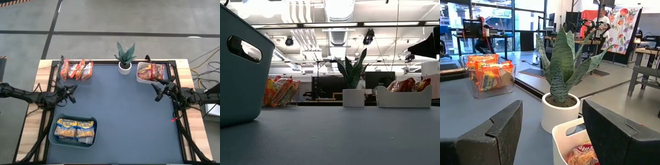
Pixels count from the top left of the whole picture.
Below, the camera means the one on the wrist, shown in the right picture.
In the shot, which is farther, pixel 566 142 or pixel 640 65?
pixel 640 65

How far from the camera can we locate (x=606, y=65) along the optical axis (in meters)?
4.49

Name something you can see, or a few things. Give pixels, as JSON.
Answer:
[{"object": "white bin", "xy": [567, 134]}]

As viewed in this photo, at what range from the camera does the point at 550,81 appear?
35.3cm

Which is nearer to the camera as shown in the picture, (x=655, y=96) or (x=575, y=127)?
(x=575, y=127)

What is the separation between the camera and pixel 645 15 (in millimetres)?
4248

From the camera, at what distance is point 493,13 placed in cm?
402.6

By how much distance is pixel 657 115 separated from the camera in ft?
6.87

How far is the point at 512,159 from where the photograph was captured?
0.08 meters

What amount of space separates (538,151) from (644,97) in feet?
9.30

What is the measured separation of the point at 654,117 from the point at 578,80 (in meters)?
2.21

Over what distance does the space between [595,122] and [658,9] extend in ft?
16.97

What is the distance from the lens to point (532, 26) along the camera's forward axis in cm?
482.4

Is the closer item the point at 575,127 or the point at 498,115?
the point at 498,115

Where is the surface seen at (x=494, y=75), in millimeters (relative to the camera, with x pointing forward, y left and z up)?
(510, 190, 24)

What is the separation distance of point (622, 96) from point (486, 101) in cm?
253.2

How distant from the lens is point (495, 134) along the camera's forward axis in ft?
0.20

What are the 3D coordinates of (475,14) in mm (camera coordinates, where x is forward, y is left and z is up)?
(3775, 1923, 1755)
